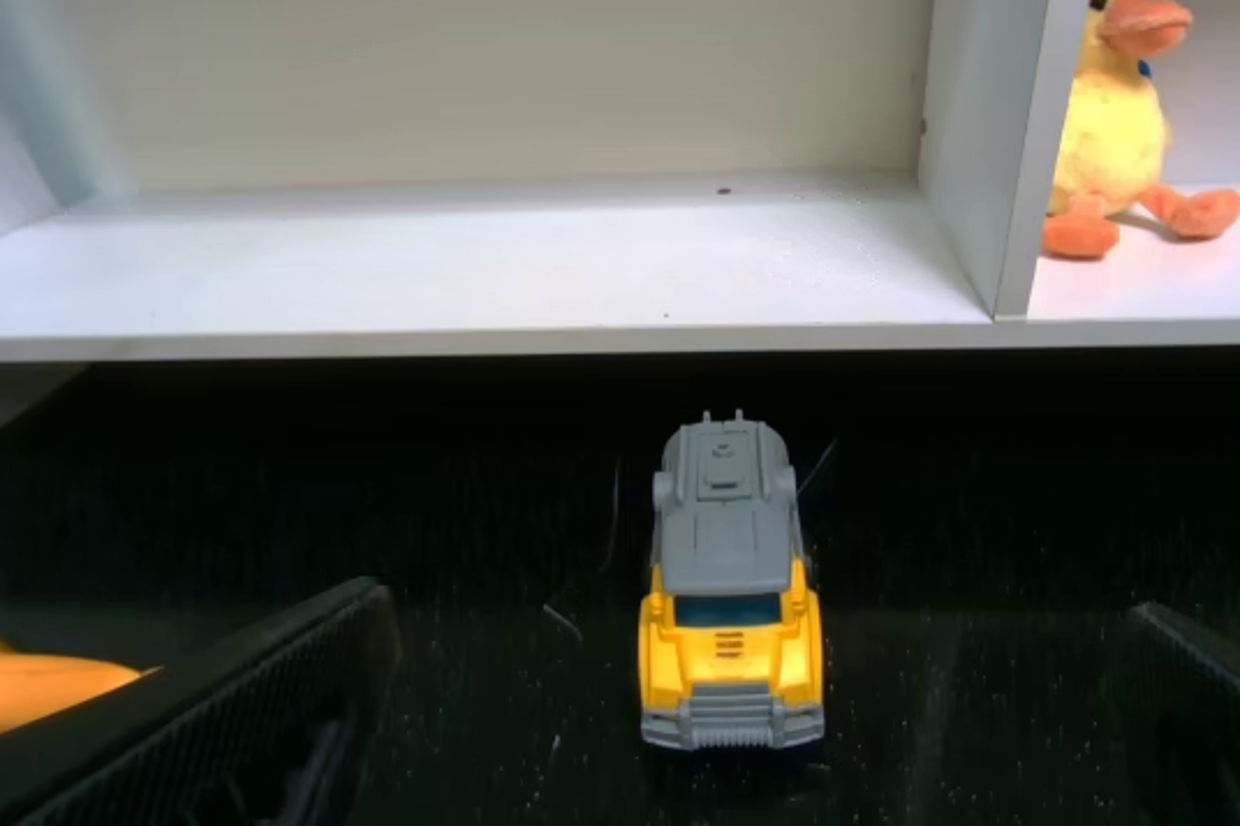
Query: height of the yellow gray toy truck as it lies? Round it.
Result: Roughly 3 inches
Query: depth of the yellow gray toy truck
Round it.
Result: Roughly 9 inches
